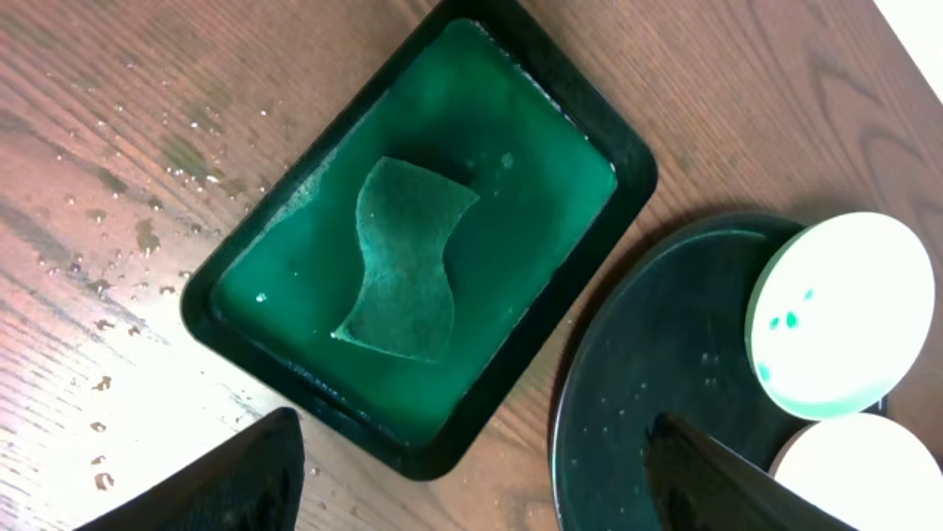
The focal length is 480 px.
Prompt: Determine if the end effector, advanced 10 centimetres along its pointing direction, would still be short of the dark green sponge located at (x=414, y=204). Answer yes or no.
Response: yes

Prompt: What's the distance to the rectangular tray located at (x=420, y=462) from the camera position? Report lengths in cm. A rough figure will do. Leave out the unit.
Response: 32

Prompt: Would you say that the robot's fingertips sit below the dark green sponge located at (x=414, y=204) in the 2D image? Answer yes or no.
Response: yes

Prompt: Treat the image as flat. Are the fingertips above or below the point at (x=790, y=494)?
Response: above

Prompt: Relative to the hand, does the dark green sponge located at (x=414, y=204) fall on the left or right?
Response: left

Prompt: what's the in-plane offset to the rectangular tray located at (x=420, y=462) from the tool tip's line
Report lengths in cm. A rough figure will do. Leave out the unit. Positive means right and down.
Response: -4, 19

